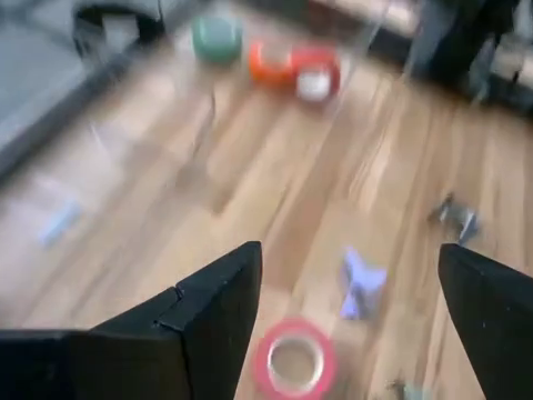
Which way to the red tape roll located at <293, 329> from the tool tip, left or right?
I'd say left.
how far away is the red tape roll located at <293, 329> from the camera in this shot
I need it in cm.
I'd estimate 28.7 centimetres.
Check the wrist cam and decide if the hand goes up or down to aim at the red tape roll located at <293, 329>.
The answer is down.
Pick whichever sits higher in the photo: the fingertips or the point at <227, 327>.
The fingertips are higher in the photo.
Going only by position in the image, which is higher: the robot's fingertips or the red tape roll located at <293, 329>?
In the image, the robot's fingertips appear higher than the red tape roll located at <293, 329>.
